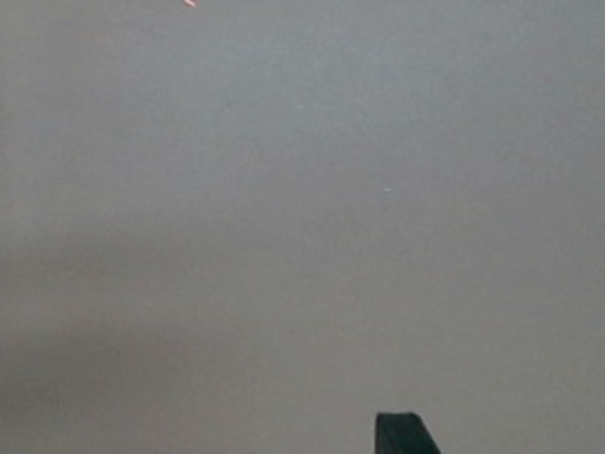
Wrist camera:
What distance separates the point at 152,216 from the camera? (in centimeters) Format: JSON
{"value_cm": 60.4}

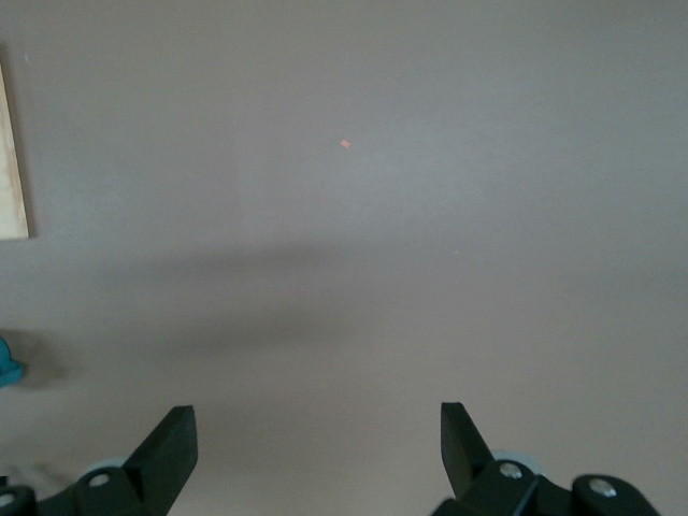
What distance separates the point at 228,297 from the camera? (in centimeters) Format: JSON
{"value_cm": 54.1}

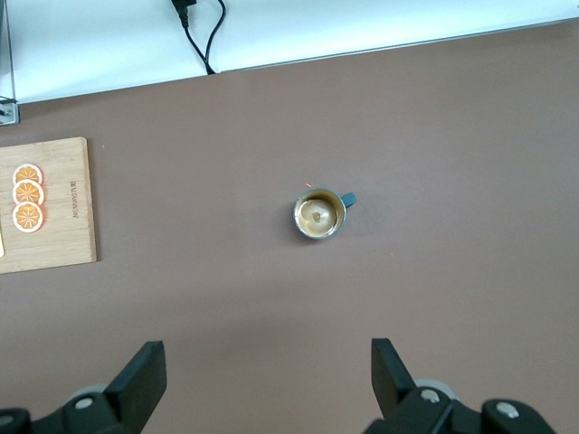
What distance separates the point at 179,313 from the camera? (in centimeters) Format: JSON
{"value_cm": 64.4}

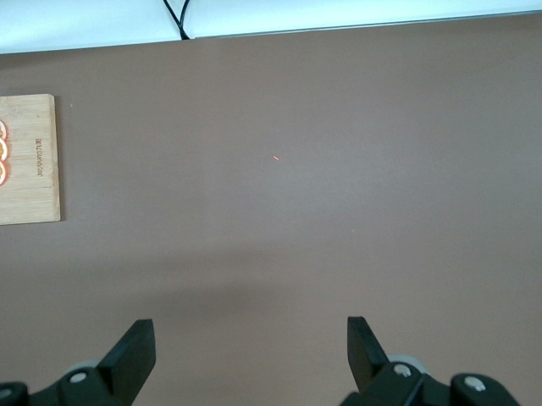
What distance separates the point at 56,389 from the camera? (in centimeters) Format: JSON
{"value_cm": 9.9}

